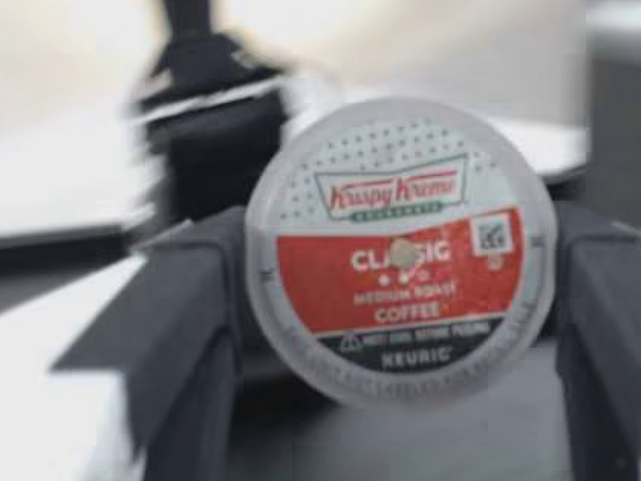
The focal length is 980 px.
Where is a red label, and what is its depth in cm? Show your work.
Location: (344, 282)
Edge pixels: (285, 288), (522, 260)
Span in the image = sqrt((522 - 285)**2 + (288 - 260)**2) = 239 px
Physical span ~ 2.8 cm
Depth = focal length * physical span / span in the image = 980 * 2.8 / 239 = 11.5 cm
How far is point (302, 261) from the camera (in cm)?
11.7
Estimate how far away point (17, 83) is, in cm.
84.3
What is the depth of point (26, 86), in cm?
84.9
